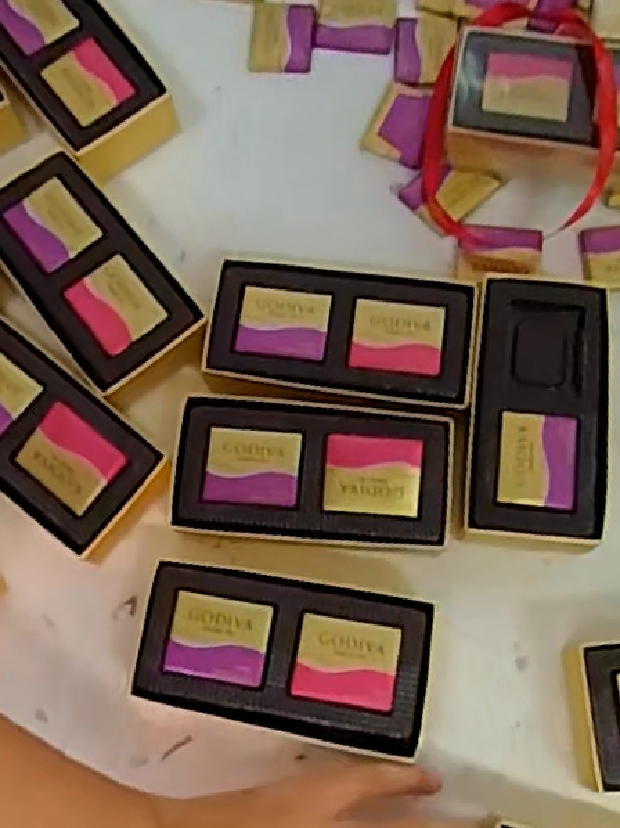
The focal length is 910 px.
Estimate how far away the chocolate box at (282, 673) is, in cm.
36.9
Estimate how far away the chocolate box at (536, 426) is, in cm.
39.0
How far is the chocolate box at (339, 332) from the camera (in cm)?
40.6
